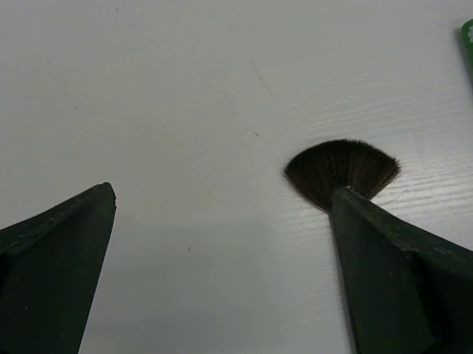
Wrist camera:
How far must the arm move sideways so the gripper is aligned with the black fan brush? In centimeters, please.
Right: 7.9 centimetres.
How far does the arm still need to advance before the fingertips are even with the black fan brush? In centimeters, please.
8.2 centimetres.
